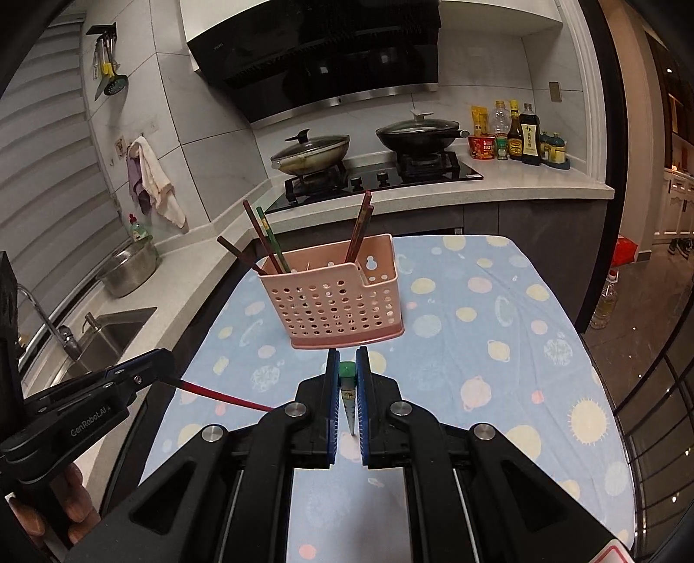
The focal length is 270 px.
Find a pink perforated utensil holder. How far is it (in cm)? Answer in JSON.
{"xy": [331, 303], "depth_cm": 37.0}
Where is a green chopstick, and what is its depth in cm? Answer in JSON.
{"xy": [263, 219], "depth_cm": 37.8}
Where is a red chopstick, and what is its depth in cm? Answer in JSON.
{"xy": [263, 241], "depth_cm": 36.8}
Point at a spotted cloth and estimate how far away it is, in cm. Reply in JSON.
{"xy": [488, 347], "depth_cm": 34.8}
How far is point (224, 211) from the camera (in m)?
0.91
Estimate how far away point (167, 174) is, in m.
0.72
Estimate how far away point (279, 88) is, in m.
0.89
